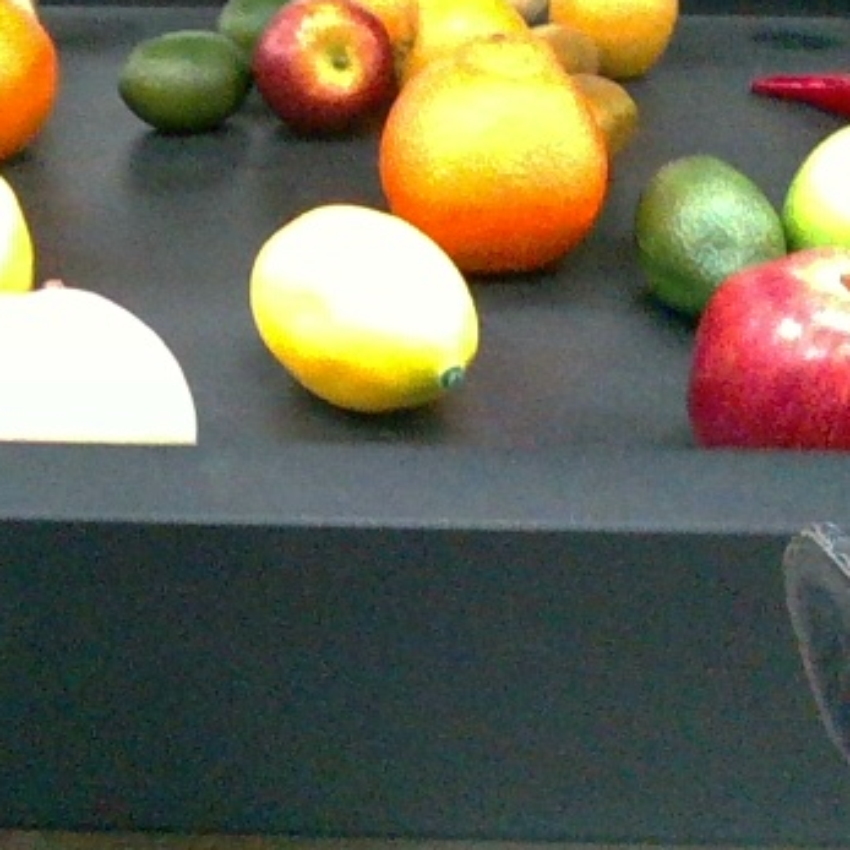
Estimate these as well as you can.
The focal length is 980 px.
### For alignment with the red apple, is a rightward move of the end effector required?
yep

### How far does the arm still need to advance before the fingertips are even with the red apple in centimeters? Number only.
14.2

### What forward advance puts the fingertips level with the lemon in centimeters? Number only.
19.7

